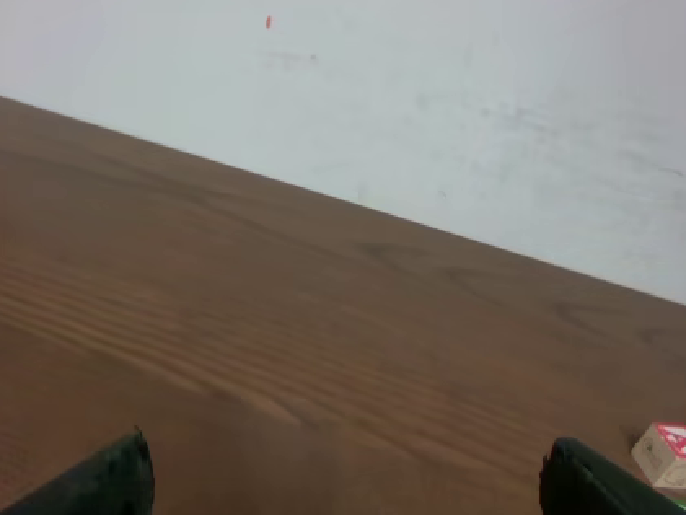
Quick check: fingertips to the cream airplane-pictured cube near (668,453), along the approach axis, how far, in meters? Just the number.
0.182
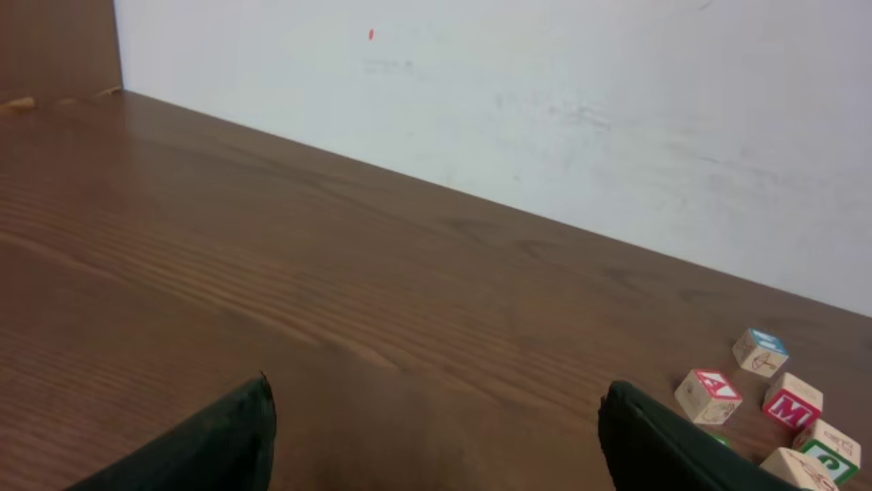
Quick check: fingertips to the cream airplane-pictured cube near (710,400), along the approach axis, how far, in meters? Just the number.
0.177
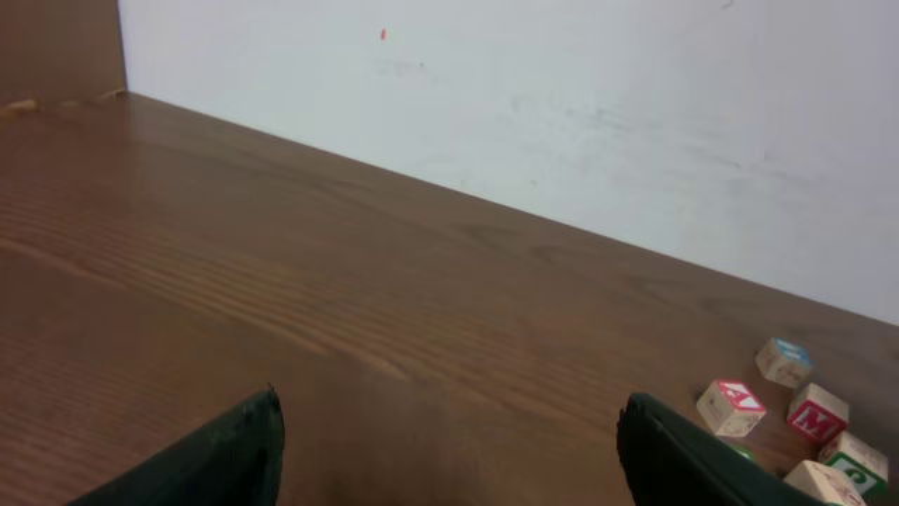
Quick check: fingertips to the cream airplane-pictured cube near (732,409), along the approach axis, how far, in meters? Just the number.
0.179
